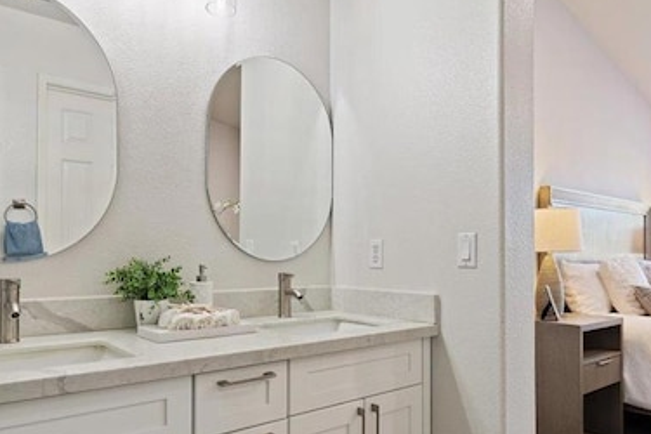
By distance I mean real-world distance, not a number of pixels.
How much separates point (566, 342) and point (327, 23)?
80.5 inches

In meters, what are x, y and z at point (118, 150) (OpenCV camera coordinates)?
(-0.72, -0.23, 1.83)

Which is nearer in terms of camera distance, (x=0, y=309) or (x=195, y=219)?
(x=0, y=309)

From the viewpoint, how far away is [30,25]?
5.54 ft

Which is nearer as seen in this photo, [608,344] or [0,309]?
[0,309]

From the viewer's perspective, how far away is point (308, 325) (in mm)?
2082

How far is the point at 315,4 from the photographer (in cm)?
250

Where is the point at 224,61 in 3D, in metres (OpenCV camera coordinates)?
(-0.41, -0.61, 2.16)

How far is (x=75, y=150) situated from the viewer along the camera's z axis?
1.74m

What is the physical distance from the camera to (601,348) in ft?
10.6

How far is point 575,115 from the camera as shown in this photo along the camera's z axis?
4100 millimetres

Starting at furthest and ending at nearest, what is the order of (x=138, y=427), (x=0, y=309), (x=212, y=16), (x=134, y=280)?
(x=212, y=16) > (x=134, y=280) > (x=0, y=309) > (x=138, y=427)

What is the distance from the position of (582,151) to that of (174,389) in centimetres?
378

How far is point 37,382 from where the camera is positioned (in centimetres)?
104

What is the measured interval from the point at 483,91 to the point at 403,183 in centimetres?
45

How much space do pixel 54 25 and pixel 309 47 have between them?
110 centimetres

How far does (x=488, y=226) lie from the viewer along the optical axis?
1.81m

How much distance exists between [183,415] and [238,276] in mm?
914

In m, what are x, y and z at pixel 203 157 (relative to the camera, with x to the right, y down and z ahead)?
(-0.48, -0.23, 2.07)

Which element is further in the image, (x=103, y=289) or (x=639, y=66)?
(x=639, y=66)

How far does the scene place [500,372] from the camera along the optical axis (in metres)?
1.75

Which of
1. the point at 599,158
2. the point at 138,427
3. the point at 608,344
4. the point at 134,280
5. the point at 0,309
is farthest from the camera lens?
the point at 599,158

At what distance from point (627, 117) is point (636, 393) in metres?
2.73
